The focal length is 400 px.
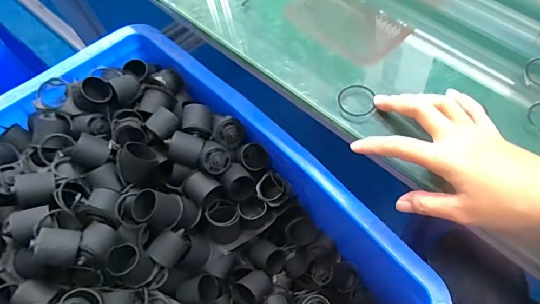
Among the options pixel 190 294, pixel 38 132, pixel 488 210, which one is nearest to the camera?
pixel 488 210

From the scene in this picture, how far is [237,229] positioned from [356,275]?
15.6cm

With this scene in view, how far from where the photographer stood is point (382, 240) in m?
0.339

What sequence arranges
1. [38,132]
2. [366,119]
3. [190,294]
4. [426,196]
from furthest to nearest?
[38,132], [190,294], [366,119], [426,196]

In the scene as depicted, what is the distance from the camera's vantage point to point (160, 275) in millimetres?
408

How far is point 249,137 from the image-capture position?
465mm

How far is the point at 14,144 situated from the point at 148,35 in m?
0.186

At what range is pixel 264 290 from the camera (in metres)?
0.434

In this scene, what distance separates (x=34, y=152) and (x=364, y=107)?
341mm

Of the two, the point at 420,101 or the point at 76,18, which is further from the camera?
the point at 76,18

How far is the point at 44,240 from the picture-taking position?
1.198 feet

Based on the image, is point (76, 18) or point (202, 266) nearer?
point (202, 266)

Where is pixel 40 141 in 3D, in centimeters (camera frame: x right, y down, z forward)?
(-23.0, -0.9, 45.4)

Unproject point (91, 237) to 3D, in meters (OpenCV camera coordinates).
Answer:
(-0.155, 0.077, 0.383)

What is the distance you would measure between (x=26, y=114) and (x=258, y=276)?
0.315m

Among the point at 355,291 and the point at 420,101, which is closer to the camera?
the point at 420,101

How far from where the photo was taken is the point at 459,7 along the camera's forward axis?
0.813m

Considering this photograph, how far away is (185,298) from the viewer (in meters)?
0.413

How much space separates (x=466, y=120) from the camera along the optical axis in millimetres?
285

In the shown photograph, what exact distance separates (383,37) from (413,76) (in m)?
0.231

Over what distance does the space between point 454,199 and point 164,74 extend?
1.205 feet

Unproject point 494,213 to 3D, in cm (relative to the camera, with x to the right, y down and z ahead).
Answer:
(14.9, 4.1, 24.2)

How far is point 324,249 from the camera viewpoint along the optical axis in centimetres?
46.0
